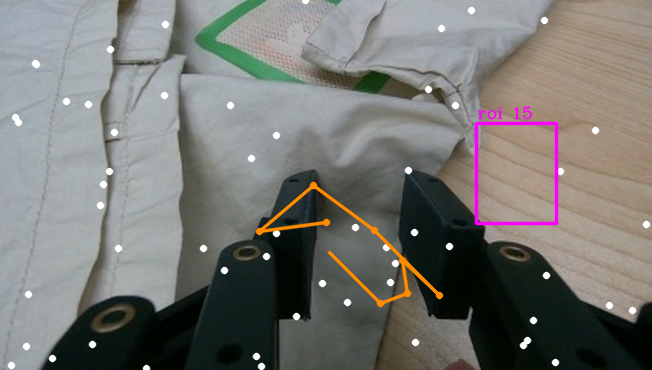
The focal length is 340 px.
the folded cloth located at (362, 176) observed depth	4.1 in
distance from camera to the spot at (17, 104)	5.1 in
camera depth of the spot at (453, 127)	4.3 in
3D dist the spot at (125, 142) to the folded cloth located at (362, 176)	3.2 in
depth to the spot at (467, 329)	3.6 in
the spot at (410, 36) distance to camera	6.0 in
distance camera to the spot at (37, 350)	3.2 in
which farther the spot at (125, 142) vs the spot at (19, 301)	the spot at (125, 142)
